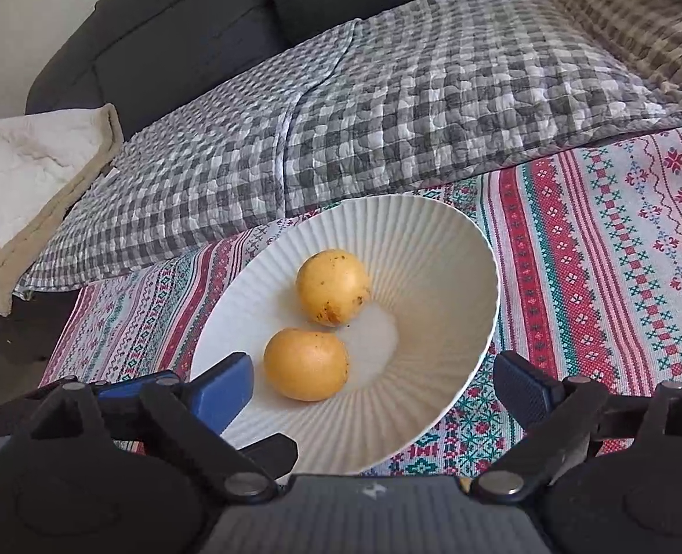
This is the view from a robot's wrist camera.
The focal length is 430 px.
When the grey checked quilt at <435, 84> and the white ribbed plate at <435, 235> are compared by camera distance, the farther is the grey checked quilt.
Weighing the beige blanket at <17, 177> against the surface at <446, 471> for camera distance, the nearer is the surface at <446, 471>.
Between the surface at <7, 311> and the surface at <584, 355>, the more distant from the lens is the surface at <7, 311>.
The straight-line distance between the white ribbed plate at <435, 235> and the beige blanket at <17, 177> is one hundred thirty centimetres.
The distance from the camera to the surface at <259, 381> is twenty-eight centimetres.
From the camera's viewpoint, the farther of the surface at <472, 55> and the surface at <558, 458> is the surface at <472, 55>.
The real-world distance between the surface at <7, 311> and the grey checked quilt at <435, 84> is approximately one hundred three centimetres.
